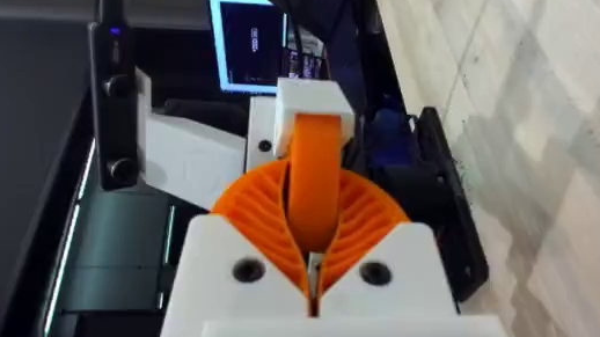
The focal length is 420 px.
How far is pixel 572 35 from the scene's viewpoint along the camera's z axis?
10.30 inches

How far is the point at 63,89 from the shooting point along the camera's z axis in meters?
2.867

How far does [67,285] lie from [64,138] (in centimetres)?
114.8

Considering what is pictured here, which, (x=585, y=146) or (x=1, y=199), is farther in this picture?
(x=1, y=199)

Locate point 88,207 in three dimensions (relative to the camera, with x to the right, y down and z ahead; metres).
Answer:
(-1.715, 0.319, 3.439)

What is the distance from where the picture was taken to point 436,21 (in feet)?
1.576

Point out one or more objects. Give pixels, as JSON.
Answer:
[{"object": "holder", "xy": [312, 99]}]

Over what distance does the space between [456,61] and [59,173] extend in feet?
8.860

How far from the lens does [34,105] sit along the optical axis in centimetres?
274.2

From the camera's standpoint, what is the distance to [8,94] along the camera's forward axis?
274.4 cm

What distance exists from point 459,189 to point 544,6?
0.559 feet

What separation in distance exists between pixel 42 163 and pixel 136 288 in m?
1.193

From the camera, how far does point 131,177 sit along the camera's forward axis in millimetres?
322

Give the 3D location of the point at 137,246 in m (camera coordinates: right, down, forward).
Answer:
(-1.289, 0.615, 3.367)

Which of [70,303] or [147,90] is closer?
[147,90]

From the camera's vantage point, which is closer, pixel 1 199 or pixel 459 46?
pixel 459 46

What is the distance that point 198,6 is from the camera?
3527 mm

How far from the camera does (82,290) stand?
10.164ft
